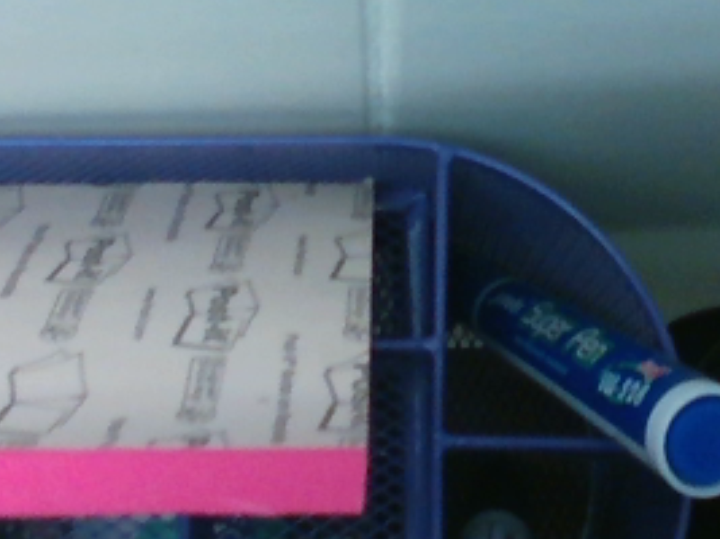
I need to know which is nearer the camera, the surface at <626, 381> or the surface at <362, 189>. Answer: surface at <626, 381>
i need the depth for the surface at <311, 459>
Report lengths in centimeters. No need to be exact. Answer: 24
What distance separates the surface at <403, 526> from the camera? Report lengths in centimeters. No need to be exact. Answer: 33
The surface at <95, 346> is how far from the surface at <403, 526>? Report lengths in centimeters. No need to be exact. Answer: 8
